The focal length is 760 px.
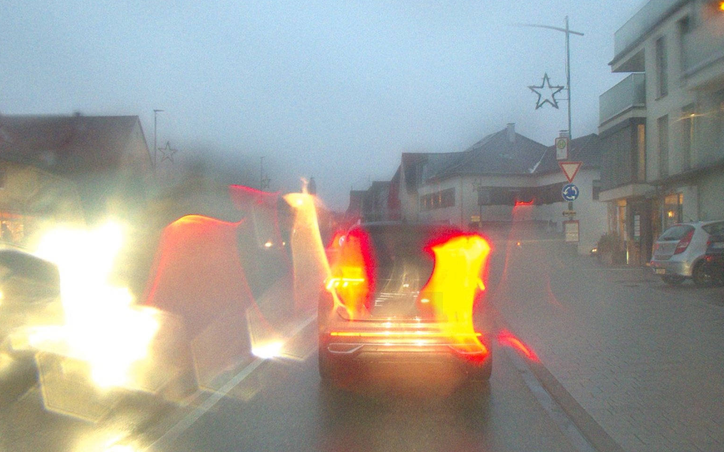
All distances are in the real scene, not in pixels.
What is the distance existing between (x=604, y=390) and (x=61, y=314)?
558 centimetres

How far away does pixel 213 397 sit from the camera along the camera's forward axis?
282 inches

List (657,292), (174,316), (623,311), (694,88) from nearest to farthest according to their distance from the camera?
(174,316), (623,311), (657,292), (694,88)

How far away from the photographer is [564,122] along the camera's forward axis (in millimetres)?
26480

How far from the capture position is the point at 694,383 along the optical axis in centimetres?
739

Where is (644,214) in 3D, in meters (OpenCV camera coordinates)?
(12.30, -0.47, 32.89)

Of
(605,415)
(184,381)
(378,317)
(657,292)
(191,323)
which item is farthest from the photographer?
(657,292)

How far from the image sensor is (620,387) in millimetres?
7279

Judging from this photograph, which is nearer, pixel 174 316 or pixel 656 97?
pixel 174 316

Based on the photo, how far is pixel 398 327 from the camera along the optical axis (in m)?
7.18

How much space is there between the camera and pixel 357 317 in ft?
23.8

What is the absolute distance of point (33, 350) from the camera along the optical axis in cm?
788

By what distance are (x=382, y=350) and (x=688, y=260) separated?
12.0 meters

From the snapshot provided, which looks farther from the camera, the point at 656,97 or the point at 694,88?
the point at 656,97

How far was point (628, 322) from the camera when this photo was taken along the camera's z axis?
12024 millimetres

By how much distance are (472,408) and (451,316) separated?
2.75 ft

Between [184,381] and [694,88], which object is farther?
[694,88]

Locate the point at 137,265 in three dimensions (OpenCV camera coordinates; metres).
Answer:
(-2.48, 0.41, 8.43)

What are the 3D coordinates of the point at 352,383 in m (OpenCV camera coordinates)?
(-0.09, 1.44, 7.29)

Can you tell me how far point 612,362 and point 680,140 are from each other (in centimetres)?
2284

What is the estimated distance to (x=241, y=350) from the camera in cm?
1006

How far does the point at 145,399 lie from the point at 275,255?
3908 centimetres

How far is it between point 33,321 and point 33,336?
0.15 meters
